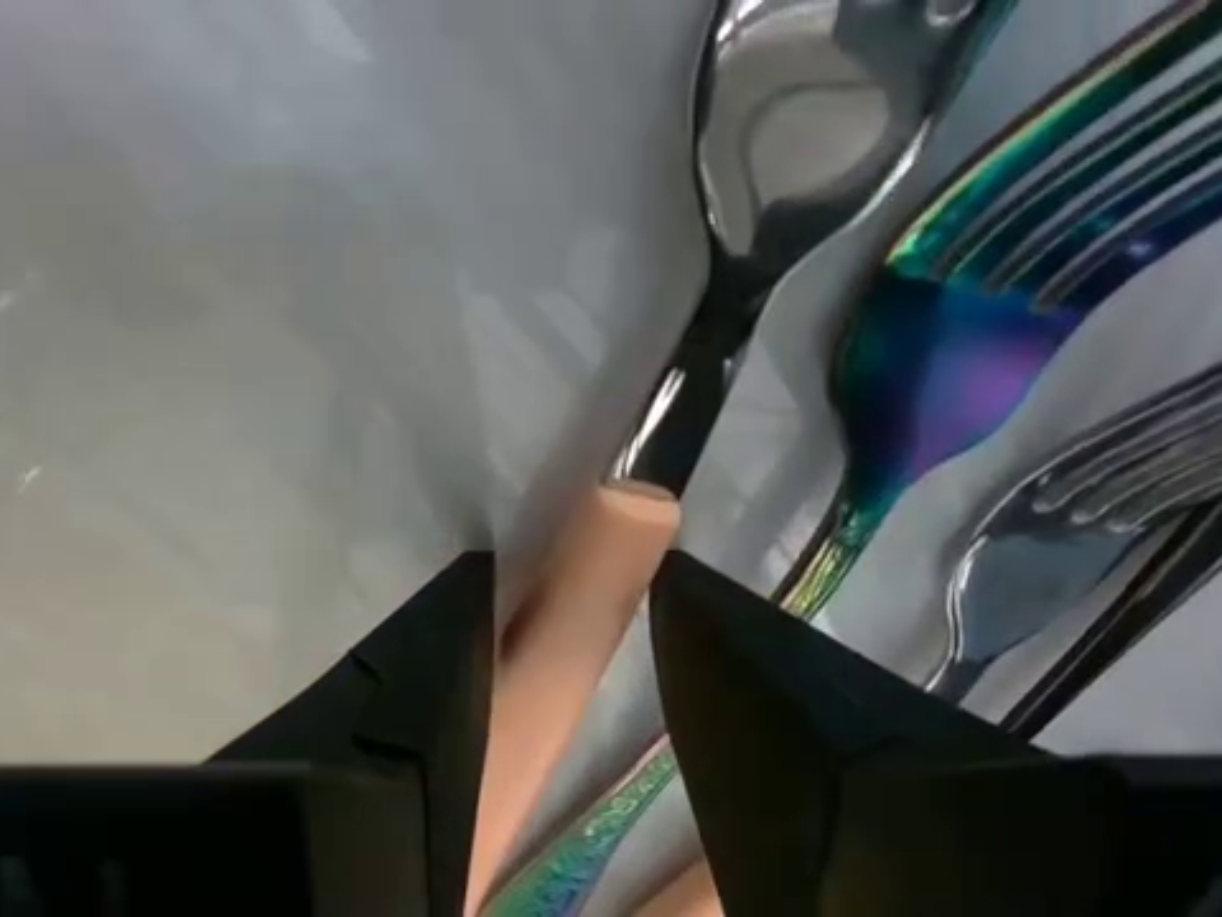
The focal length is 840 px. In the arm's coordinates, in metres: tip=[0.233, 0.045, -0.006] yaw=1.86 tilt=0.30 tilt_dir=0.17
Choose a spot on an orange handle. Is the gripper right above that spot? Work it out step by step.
Orange handle: at (566, 640)
Spot straight below the gripper: (591, 600)
Gap right in the picture ≈ -0.003 m
Gap up in the picture ≈ -0.006 m
Picture right, in the arm's axes = (cos(yaw), sin(yaw)) = (cos(1.86), sin(1.86)) = (-0.285, 0.958)
Picture up, in the arm's axes = (-sin(yaw), cos(yaw)) = (-0.958, -0.285)
Move = gap right × picture right + gap up × picture up = -0.003 × (-0.285, 0.958) + (-0.006) × (-0.958, -0.285) = (0.007, -0.001) m
Goal = tip + move = (0.233, 0.045) + (0.007, -0.001) = (0.240, 0.044) m
Length of the move = √(0.007² + (-0.001)²) = 0.007 m
Lined up (within 0.02 m)? 0.007 < 0.02, so yes
